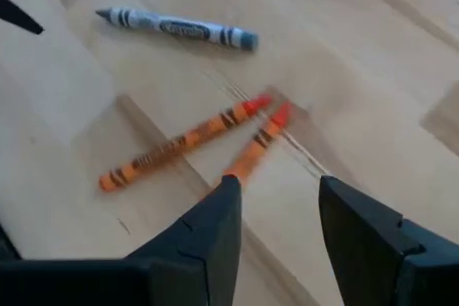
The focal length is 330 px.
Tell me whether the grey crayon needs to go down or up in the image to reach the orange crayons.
Down
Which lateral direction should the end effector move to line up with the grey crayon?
Left
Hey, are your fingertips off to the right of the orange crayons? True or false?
True
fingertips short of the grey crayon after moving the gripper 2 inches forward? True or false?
True
